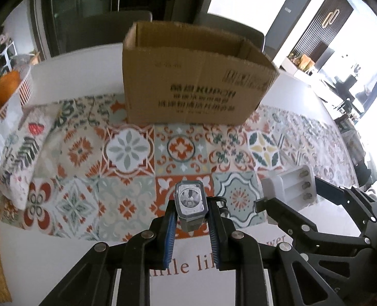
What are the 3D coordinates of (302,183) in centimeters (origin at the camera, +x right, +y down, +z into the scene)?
(13.1, 3.2, 14.4)

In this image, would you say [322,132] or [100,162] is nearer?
[100,162]

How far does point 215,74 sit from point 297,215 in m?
0.195

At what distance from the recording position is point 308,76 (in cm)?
182.8

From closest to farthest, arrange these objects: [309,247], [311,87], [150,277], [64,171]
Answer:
[309,247], [150,277], [64,171], [311,87]

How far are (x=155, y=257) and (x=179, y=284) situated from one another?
18.5 centimetres

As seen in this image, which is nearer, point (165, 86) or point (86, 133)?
point (165, 86)

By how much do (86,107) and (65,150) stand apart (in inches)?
4.25

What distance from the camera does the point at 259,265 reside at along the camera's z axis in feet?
0.155

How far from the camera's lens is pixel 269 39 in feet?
8.176

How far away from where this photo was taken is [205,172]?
0.268 m

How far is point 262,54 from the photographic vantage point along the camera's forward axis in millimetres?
234

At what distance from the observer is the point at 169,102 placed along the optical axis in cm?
24.1

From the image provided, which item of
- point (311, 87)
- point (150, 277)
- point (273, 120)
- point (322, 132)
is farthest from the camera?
point (311, 87)

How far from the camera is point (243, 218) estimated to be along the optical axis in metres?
0.242

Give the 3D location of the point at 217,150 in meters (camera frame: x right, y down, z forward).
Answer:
(0.054, -0.006, 0.294)

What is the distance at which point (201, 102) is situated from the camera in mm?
251

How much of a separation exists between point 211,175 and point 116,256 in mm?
222

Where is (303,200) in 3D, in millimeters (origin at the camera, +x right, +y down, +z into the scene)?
(131, 51, 140)

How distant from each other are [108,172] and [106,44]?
548 millimetres

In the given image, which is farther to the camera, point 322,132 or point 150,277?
point 322,132

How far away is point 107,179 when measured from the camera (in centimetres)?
22.8

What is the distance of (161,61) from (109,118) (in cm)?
17.0
